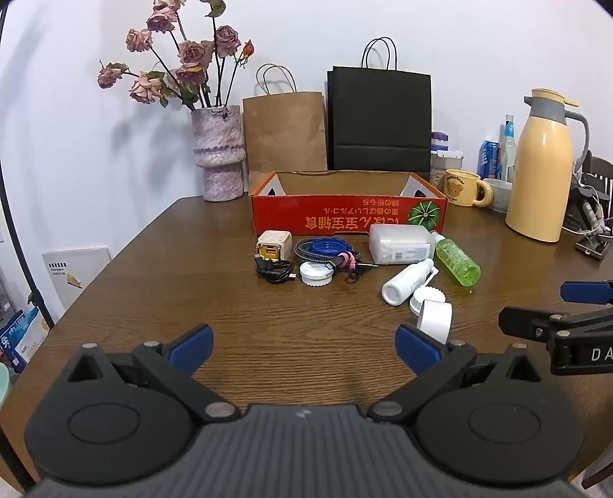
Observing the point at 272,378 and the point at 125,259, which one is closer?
the point at 272,378

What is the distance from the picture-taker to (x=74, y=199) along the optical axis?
767 mm

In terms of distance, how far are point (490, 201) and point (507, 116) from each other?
1.244ft

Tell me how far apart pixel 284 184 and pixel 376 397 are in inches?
21.93

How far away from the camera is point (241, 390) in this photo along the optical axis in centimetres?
21.1

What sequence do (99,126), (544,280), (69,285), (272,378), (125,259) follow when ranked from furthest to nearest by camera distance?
(69,285)
(99,126)
(125,259)
(544,280)
(272,378)

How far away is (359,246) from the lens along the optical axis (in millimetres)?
437

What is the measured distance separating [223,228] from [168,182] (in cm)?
39.2

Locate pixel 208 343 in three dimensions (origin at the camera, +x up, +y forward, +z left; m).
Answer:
(-0.044, 0.134, 0.049)

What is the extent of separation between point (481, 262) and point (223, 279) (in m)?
0.382

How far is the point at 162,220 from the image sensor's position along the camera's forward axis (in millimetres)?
604

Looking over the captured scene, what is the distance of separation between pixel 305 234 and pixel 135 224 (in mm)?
667

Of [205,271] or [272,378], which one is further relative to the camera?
[205,271]

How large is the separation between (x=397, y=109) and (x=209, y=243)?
531 mm

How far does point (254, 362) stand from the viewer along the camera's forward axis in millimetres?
239

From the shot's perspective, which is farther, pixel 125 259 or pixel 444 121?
pixel 444 121

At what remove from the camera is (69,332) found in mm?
257

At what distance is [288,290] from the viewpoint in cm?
33.9

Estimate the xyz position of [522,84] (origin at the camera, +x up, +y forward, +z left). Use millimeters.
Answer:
(595, 638, -754)

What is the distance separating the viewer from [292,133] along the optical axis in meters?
0.671

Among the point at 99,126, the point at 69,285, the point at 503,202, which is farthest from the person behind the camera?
the point at 69,285

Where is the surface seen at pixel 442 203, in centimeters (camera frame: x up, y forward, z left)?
(8.7, 43.5, -23.1)

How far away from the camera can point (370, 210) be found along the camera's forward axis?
451 millimetres
